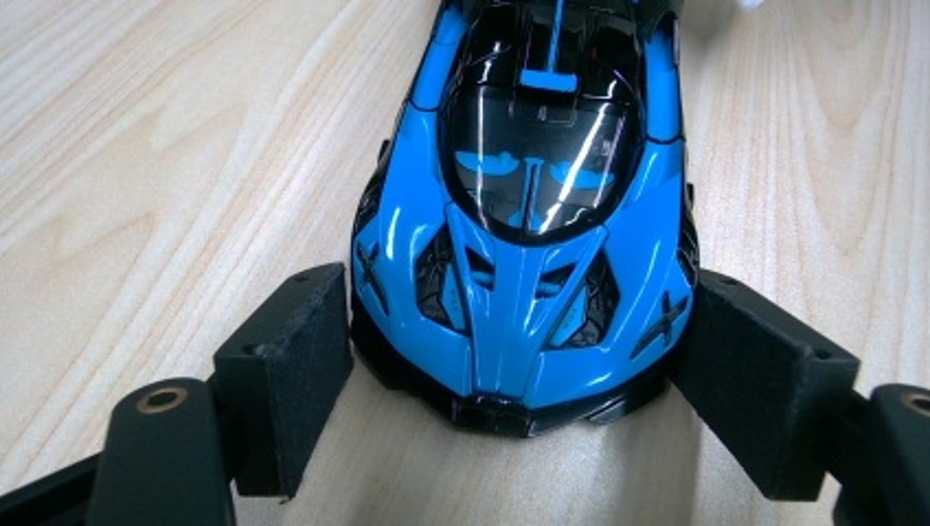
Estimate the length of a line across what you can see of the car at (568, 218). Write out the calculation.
Actual size ≈ 6.1 cm
Opposite edges: (356, 218), (692, 218)
Size in the image = 692 - 356 = 336 px
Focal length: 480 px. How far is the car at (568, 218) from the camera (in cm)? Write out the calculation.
Depth = focal length × actual size / size in the image = 480 × 6.1 / 336 = 8.7 cm
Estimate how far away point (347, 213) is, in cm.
12.3
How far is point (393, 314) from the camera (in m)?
0.081
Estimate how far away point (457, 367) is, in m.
0.078
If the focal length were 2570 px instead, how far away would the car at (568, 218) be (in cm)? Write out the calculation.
Depth = focal length × actual size / size in the image = 2570 × 6.1 / 336 = 46.7 cm
